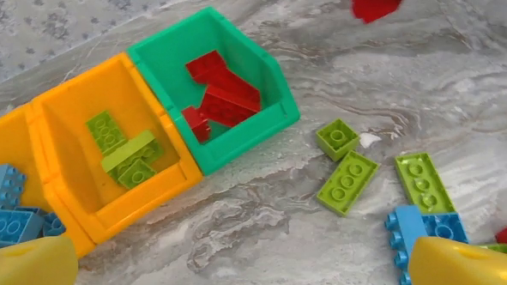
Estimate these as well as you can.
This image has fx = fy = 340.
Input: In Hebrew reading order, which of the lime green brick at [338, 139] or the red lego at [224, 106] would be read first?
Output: the lime green brick
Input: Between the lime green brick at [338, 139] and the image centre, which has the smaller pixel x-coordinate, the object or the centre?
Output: the centre
